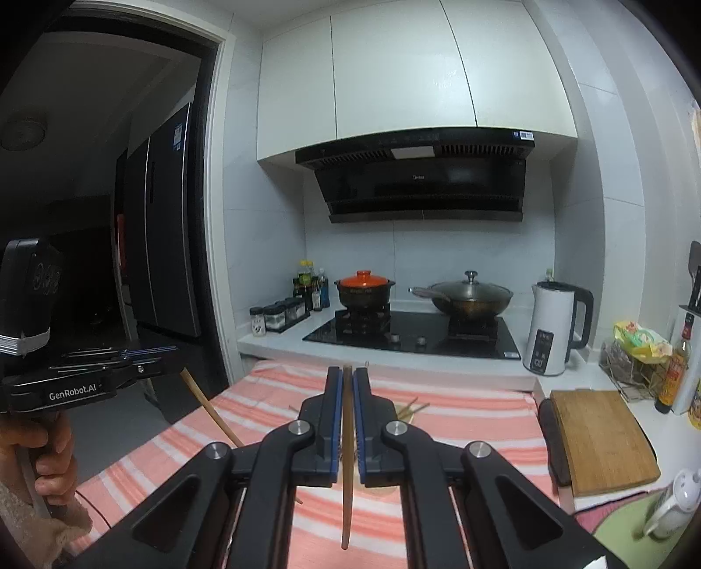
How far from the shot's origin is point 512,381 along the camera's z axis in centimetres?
61.2

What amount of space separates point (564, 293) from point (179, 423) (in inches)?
41.18

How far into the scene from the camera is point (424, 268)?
1225 millimetres

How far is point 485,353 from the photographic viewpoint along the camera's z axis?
2.465ft

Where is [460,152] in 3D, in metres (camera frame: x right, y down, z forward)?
(0.417, -0.546, 0.799)

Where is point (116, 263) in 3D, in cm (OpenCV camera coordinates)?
(-242.5, -41.4, 206.1)

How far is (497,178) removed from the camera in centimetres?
84.2

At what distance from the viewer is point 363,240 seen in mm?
1311

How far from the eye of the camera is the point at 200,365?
1040mm

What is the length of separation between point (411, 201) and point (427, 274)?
351mm

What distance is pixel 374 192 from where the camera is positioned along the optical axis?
1075mm

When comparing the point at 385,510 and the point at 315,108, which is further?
the point at 315,108

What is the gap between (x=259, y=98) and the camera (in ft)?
3.031

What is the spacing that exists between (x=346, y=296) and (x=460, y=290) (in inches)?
16.88

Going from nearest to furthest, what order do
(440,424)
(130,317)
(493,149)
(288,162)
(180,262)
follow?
1. (440,424)
2. (493,149)
3. (180,262)
4. (288,162)
5. (130,317)

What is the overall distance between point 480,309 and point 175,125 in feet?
4.847

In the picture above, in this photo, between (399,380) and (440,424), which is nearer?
(440,424)

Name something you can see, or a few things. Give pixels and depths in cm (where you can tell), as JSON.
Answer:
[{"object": "wooden chopstick", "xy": [346, 480]}, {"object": "white kettle", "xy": [554, 333], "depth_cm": 54.2}, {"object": "fridge", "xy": [167, 254], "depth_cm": 100.6}, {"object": "wooden cutting board", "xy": [600, 437]}]
